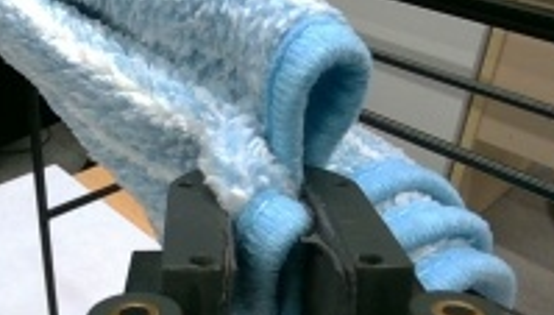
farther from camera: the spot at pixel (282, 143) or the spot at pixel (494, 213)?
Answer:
The spot at pixel (494, 213).
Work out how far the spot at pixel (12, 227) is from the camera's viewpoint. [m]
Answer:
0.53m.
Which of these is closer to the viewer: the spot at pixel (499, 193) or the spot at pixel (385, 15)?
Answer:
The spot at pixel (385, 15).
